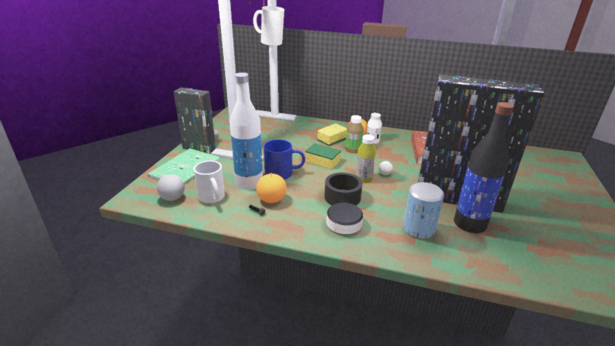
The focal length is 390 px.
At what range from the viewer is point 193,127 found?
117.4cm

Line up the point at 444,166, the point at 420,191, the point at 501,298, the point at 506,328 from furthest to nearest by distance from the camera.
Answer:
the point at 506,328, the point at 444,166, the point at 420,191, the point at 501,298

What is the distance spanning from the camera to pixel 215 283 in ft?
6.498

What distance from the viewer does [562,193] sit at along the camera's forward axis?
1.053m

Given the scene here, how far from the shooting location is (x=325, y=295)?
1926 millimetres

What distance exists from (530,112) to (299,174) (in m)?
0.588

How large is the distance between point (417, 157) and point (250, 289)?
117.9 centimetres

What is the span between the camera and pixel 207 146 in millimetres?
1194

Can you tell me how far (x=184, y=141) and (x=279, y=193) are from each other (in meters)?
0.430

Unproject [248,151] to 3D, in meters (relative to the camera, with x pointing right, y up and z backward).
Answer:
(-0.150, 0.055, -0.983)

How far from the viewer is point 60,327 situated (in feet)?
5.721

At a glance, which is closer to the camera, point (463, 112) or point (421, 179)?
point (463, 112)

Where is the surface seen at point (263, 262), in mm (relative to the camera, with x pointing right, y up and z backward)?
(-221, -447, -1941)

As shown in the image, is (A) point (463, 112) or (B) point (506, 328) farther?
(B) point (506, 328)

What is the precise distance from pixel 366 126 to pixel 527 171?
19.64 inches

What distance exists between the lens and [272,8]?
47.99 inches

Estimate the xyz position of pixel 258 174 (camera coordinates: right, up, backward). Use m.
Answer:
(-0.130, -0.005, -1.034)

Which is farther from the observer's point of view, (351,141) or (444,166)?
(351,141)

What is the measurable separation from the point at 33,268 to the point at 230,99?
125.8 cm

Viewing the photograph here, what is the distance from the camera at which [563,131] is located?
4.086 feet

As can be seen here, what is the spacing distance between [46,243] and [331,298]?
4.298 ft

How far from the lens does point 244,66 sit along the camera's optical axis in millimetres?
1442

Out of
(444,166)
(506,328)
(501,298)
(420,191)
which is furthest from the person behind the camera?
(506,328)
